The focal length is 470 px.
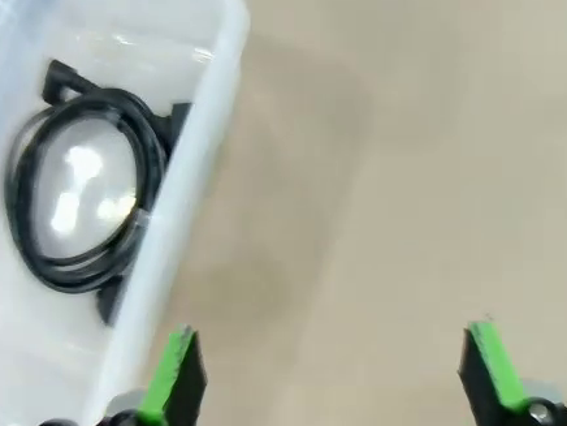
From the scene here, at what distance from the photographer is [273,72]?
0.377 meters

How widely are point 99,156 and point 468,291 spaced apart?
31.8 centimetres

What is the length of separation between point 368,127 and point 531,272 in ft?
0.583

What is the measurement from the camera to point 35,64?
14.03 inches

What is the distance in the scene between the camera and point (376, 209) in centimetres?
35.8

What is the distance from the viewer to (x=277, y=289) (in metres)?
0.358

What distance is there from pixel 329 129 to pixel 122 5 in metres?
0.195

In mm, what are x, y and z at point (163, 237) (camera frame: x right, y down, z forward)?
(-68, 14, 261)

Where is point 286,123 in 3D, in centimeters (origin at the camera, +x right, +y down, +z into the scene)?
(0.2, -7.1, 37.1)

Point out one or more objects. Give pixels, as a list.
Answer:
- clear plastic bin [200,120]

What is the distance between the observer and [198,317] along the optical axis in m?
0.361

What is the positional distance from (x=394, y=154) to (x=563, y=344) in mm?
214

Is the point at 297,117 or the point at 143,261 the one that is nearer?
the point at 143,261

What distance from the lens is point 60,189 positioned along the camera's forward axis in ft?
1.224

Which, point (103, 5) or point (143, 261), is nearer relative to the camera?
point (143, 261)

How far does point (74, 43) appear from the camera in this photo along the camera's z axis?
1.245 feet

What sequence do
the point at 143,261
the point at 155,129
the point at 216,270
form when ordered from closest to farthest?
the point at 143,261 < the point at 155,129 < the point at 216,270

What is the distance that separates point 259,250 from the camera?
36.3 cm
